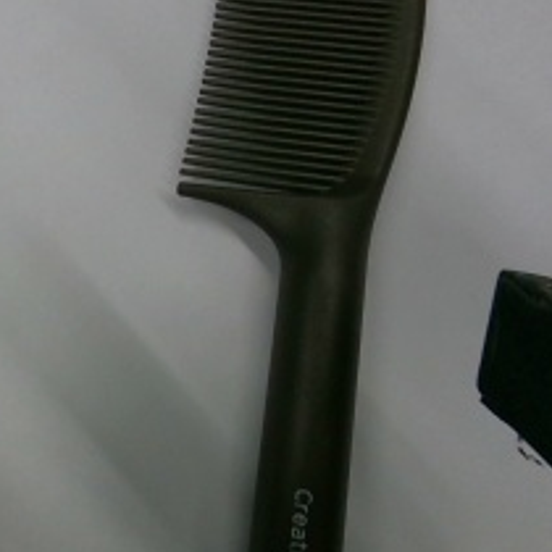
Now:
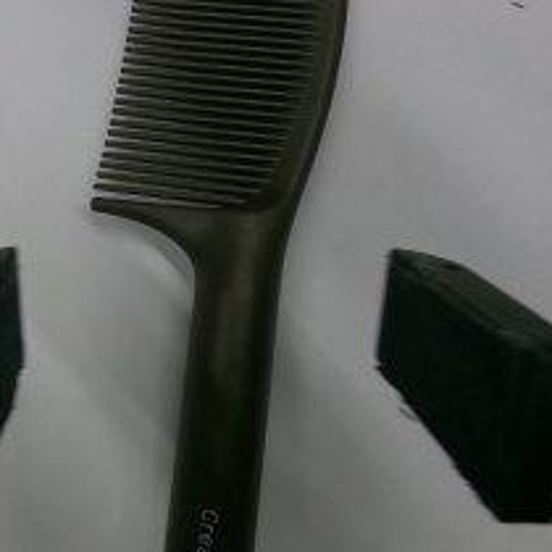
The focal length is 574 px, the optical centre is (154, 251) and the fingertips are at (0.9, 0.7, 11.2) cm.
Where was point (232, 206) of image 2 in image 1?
[317, 193]
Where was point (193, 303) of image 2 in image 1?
[277, 288]
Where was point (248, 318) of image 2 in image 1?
[336, 301]
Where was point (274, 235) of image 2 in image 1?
[360, 221]
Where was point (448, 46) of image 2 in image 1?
[521, 47]
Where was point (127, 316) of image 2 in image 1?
[207, 300]
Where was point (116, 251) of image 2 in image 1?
[197, 236]
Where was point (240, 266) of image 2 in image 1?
[327, 251]
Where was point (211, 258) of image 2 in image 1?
[297, 243]
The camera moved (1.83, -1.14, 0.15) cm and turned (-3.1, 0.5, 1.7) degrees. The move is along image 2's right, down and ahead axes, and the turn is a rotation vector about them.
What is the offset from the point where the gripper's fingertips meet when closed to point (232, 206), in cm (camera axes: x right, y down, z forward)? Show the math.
Match in image 1: (317, 193)
Lens distortion: small
Corrected for the turn = (317, 193) rotated by (3.1, -0.5, -1.7) degrees = (310, 157)
Disparity in x = 310 − 232 = 78 px
Pixels from centre = 310 − 154 = 156 px
Depth = (focal length × move right − pixels from centre × move ahead) / disparity = (574 × 1.83 − 156 × 0.15) / 78 = (1050.42 − 23.4) / 78 = 1027.02 / 78 = 13.2 cm
Right of the camera = (x − centre x) × depth / focal length = (232 − 154) × 13.2 / 574 = 1.8 cm
Down from the camera = (y − centre y) × depth / focal length = (206 − 251) × 13.2 / 574 = -1.0 cm
Offset = (right, down, depth) − fingertips = (1.8, -1.0, 13.2) − (0.9, 0.7, 11.2) = (0.9, -1.7, 2.0) cm
Between the fingers? no
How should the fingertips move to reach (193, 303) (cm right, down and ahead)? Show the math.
Match in image 1: (277, 288)
Lens distortion: small
Corrected for the turn = (277, 288) rotated by (3.1, -0.5, -1.7) degrees = (272, 253)
Disparity in x = 272 − 193 = 79 px
Pixels from centre = 272 − 154 = 118 px
Depth = (focal length × move right − pixels from centre × move ahead) / disparity = (574 × 1.83 − 118 × 0.15) / 79 = (1050.42 − 17.7) / 79 = 1032.72 / 79 = 13.1 cm
Right of the camera = (x − centre x) × depth / focal length = (193 − 154) × 13.1 / 574 = 0.9 cm
Down from the camera = (y − centre y) × depth / focal length = (303 − 251) × 13.1 / 574 = 1.2 cm
Offset = (right, down, depth) − fingertips = (0.9, 1.2, 13.1) − (0.9, 0.7, 11.2) = (0.0, 0.5, 1.9) cm
Between the fingers? no
